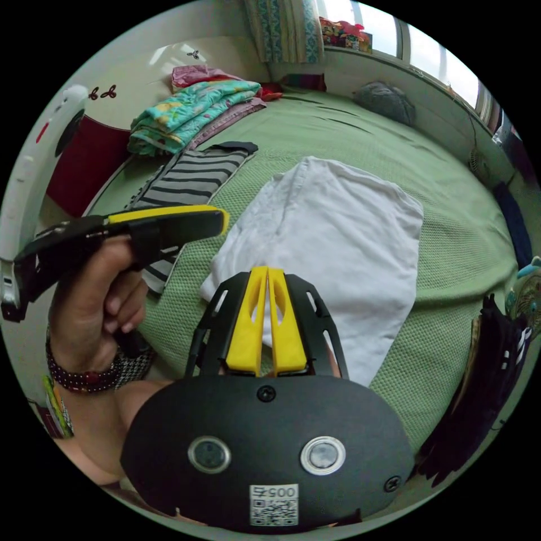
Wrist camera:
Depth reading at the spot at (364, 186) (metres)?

0.272 m

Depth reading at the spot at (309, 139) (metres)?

0.379 m

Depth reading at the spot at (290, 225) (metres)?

0.256 m

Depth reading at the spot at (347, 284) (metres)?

0.222 m

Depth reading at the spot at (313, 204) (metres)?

0.265 m

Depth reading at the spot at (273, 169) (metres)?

0.327 m

